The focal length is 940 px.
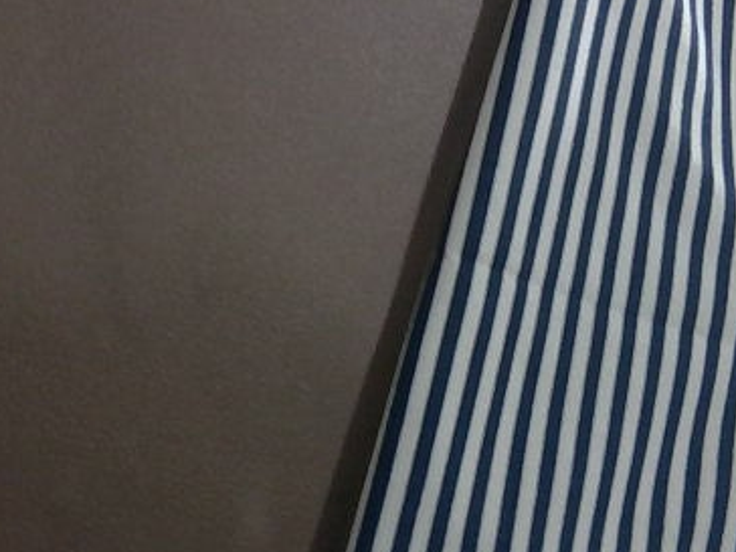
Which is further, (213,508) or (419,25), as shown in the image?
(419,25)

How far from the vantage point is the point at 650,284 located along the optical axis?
0.191 m

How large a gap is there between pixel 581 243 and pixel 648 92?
3.7 cm

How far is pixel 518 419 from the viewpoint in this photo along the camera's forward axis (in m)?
0.177

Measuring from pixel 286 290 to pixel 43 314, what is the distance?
3.9 cm

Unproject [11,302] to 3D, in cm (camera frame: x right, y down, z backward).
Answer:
(-5.3, 0.4, -14.3)

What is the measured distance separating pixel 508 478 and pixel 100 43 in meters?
0.104

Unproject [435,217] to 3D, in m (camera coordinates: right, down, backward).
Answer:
(0.013, -0.011, -0.178)

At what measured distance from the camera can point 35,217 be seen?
14.5 centimetres

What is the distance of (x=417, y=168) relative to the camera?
0.578 feet

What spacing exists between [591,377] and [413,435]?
0.129ft

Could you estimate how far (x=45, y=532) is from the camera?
145mm

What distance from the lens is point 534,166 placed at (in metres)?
0.183

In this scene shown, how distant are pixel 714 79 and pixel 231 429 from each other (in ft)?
0.415

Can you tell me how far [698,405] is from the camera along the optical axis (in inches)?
7.61

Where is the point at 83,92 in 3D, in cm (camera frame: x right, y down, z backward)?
(-4.5, -2.9, -14.8)

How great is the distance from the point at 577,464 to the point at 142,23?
0.371ft

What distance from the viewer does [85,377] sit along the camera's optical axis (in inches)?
5.83

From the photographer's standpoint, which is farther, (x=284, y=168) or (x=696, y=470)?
(x=696, y=470)

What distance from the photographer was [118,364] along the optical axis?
0.493ft

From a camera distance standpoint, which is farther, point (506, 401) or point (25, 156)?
point (506, 401)
